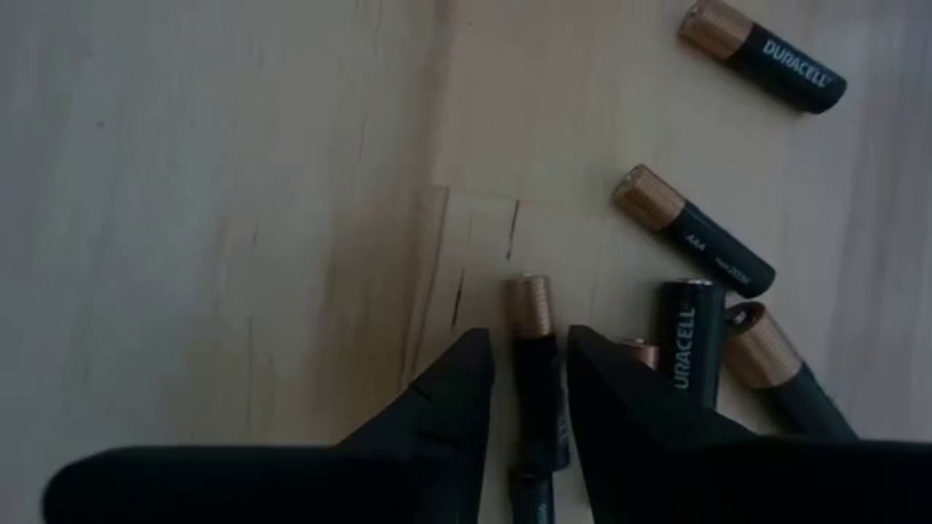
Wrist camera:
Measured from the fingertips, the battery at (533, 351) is 0.2 inches away.
